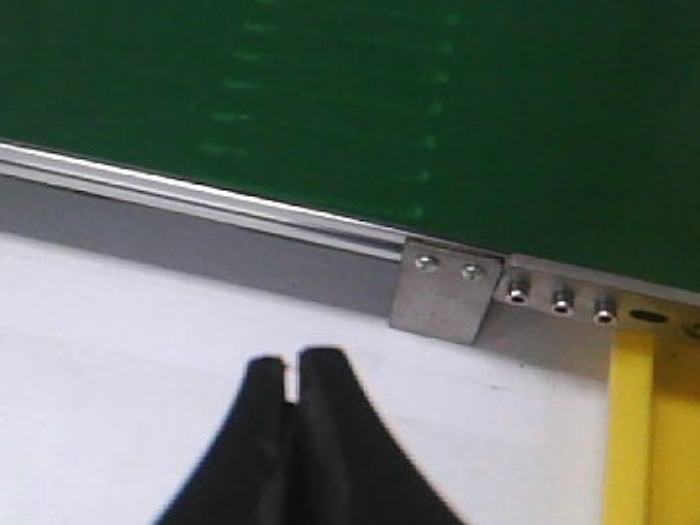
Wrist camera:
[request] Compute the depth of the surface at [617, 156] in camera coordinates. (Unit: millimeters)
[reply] 339 mm
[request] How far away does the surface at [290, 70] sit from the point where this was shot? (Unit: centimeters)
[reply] 34.9 cm
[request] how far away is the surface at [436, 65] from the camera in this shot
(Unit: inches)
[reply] 13.9 in
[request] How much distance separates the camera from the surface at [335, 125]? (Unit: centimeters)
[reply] 33.9 cm
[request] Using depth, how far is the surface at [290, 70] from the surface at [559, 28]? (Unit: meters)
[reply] 0.104 m
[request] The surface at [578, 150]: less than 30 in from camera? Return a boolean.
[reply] true
